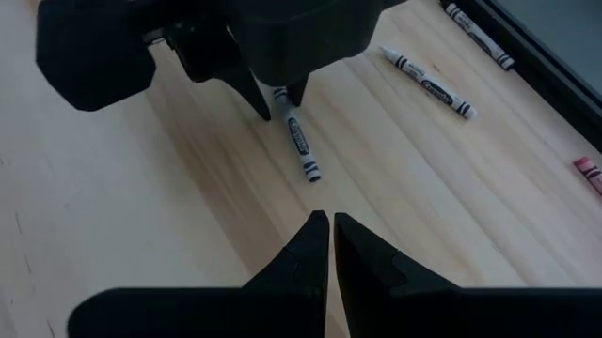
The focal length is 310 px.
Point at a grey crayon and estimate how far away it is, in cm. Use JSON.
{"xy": [427, 81], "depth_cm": 24.0}
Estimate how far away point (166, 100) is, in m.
0.21
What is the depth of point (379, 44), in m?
0.26
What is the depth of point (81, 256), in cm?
16.9
